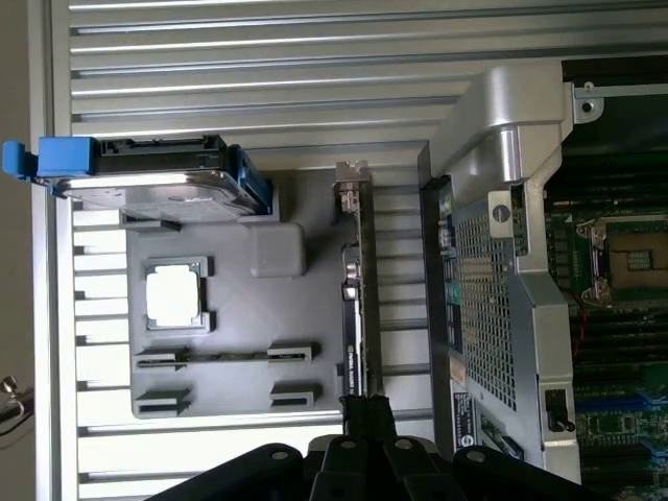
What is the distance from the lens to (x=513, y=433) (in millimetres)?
224

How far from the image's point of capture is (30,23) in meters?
0.375

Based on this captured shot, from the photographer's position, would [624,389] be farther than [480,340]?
Yes

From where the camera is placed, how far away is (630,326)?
1.113ft

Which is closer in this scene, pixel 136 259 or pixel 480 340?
pixel 480 340

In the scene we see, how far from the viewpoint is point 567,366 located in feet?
0.628

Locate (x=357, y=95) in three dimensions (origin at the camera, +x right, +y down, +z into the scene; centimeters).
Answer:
(2.2, -14.5, 37.2)

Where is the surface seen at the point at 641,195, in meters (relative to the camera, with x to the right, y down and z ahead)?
(0.261, -0.051, 0.344)

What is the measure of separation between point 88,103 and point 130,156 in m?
0.218

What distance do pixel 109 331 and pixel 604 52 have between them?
0.515 meters

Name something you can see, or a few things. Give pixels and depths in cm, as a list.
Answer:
- CPU (174, 291): 34.2 cm
- hard drive (147, 176): 21.4 cm
- gpu (355, 291): 28.4 cm

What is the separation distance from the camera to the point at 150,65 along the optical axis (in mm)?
374

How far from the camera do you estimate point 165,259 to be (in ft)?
1.149

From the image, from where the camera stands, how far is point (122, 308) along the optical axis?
363mm

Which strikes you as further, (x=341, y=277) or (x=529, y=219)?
(x=341, y=277)

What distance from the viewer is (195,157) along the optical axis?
8.34 inches

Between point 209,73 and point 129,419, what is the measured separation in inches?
12.54

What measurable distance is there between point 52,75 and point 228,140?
176 millimetres
